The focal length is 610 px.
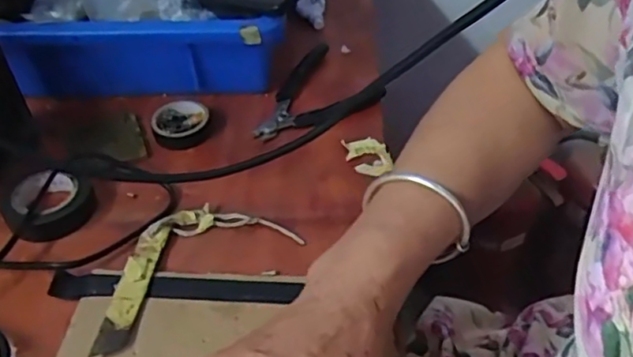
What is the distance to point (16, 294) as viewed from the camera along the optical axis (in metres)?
0.393

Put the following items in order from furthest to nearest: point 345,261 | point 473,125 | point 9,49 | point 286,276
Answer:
point 9,49 > point 286,276 > point 473,125 > point 345,261

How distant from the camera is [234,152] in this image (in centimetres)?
49.0

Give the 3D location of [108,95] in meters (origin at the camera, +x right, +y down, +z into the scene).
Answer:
(-0.184, -0.073, 0.538)

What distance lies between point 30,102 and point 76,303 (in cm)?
23.9

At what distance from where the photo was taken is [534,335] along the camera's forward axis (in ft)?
1.374

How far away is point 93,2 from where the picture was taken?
1.598ft

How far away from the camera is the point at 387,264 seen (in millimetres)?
288

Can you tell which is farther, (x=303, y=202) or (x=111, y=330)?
(x=303, y=202)

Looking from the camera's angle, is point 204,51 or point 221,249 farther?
point 204,51

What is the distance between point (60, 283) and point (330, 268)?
0.639 ft

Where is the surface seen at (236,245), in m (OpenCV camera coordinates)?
(-0.055, 0.046, 0.417)

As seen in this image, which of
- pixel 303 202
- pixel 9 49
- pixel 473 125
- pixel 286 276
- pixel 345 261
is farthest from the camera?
pixel 9 49

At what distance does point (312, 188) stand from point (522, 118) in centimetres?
16.2

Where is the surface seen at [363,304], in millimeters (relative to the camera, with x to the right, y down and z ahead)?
(21, 55, 266)

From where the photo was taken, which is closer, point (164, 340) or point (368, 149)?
point (164, 340)

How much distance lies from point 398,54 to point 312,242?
0.264 metres

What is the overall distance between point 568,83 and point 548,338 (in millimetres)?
187

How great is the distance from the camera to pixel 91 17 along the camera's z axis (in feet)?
1.628

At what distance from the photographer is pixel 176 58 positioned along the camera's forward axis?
0.489 m

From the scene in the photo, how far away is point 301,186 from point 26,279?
0.646 feet

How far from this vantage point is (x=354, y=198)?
0.438 meters

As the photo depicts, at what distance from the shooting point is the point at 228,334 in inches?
14.12
